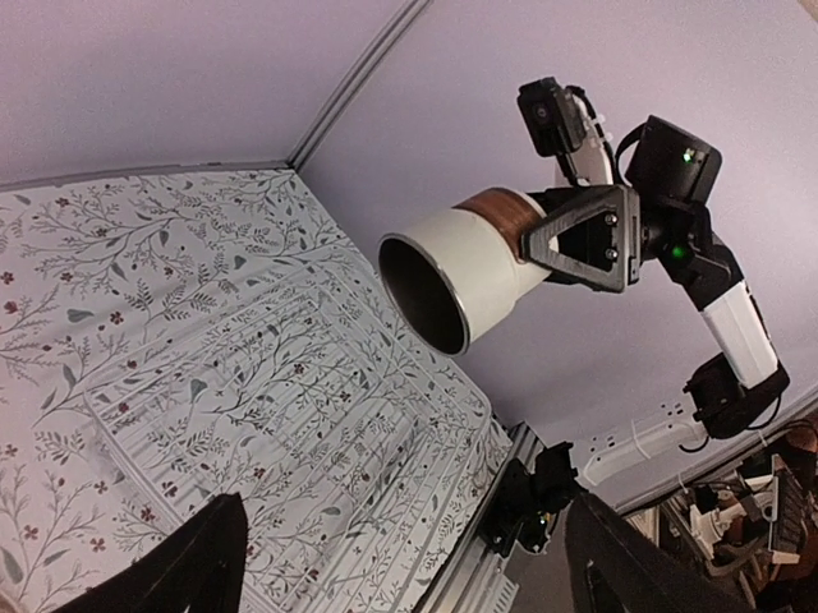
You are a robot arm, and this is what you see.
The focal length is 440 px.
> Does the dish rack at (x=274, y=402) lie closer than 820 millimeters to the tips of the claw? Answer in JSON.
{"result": true}
